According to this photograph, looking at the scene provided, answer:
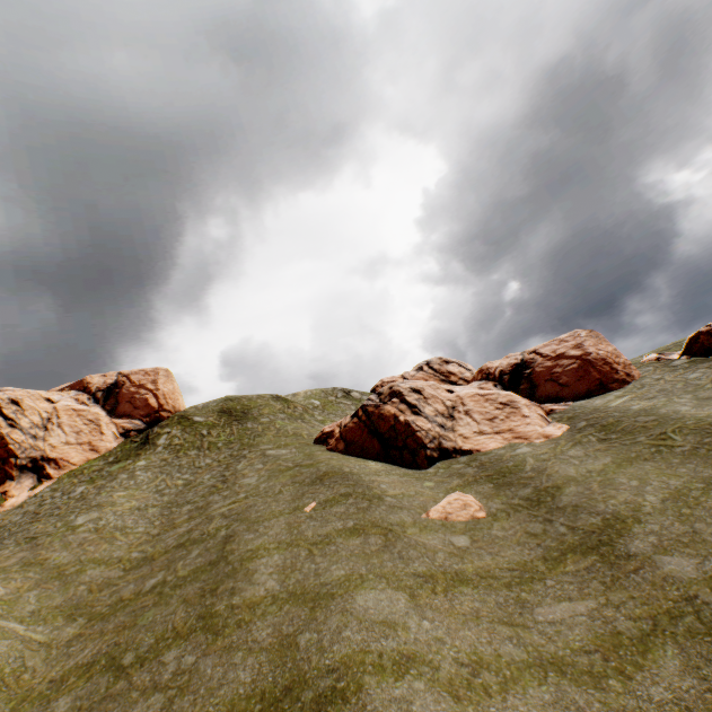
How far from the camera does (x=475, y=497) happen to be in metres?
17.4

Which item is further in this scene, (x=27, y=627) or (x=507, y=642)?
(x=27, y=627)

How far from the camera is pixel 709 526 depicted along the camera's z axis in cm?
1105

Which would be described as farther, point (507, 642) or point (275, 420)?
point (275, 420)

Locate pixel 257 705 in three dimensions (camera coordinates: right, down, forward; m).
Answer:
(-2.36, 8.43, 8.65)

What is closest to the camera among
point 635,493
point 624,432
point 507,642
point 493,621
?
point 507,642

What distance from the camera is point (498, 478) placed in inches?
722

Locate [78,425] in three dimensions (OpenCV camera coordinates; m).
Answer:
(-29.79, 7.63, 38.81)

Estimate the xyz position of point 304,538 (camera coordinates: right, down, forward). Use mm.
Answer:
(-2226, 7911, 15509)

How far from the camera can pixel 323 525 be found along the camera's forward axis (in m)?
16.4

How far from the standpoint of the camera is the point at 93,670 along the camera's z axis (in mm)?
11379

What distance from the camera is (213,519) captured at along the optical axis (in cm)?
2002

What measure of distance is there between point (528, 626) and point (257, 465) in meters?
21.8

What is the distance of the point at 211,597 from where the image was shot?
12878mm

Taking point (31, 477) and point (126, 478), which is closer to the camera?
point (126, 478)

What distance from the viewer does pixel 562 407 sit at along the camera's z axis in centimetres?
2488

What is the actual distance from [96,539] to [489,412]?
2560cm

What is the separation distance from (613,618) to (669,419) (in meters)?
12.6

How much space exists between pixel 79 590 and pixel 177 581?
521 centimetres

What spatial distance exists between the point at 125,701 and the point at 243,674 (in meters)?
3.45

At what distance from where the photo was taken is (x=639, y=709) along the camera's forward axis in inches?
292

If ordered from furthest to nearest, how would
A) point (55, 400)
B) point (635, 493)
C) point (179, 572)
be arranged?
1. point (55, 400)
2. point (179, 572)
3. point (635, 493)

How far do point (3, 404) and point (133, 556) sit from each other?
2937 cm
